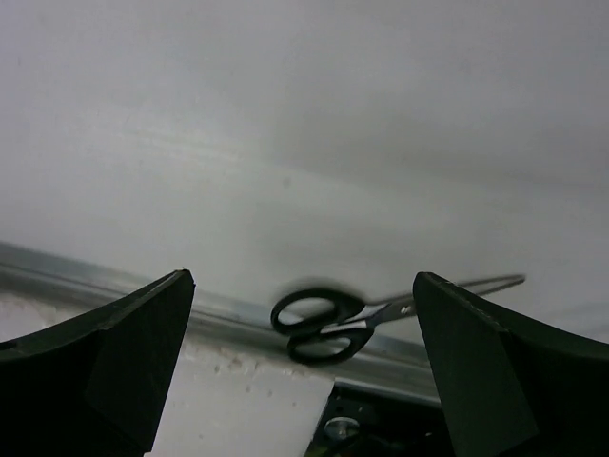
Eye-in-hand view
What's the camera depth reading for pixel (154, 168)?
20.9 cm.
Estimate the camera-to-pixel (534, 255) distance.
21.3 cm.
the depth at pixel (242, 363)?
28.0 cm.
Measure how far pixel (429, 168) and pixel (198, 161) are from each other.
12.3 cm.
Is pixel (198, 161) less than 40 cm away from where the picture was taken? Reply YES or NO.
YES.
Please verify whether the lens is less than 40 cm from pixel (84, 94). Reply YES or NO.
YES.
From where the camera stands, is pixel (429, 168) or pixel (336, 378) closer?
Pixel (429, 168).
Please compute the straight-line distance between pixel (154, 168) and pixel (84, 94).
5.0 cm.
